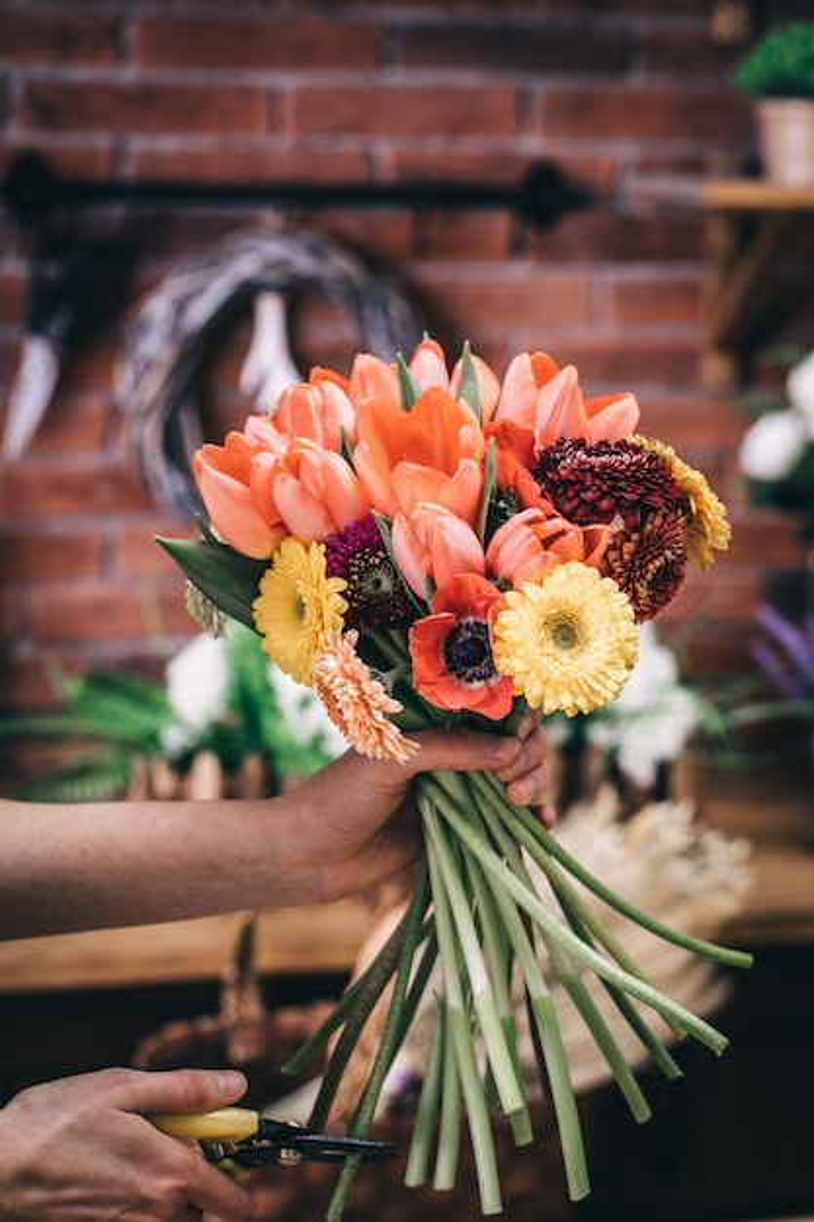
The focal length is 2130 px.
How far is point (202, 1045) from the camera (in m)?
1.495
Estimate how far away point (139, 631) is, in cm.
197.1
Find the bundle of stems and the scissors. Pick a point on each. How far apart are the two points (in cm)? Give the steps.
Bundle of stems: pixel (479, 978), depth ≈ 108.2 cm
Scissors: pixel (264, 1140), depth ≈ 108.8 cm
Offset in the image plane ≈ 13.8 cm
Depth offset = 108.8 - 108.2 = 0.6 cm
Straight-line distance = √(offset in the image plane² + depth offset²) = √(13.8² + 0.6²) = 13.8 cm
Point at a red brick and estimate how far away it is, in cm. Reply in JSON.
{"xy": [141, 108], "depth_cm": 189.3}
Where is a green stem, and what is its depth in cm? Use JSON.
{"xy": [463, 1047], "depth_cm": 108.6}
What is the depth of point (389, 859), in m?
1.230
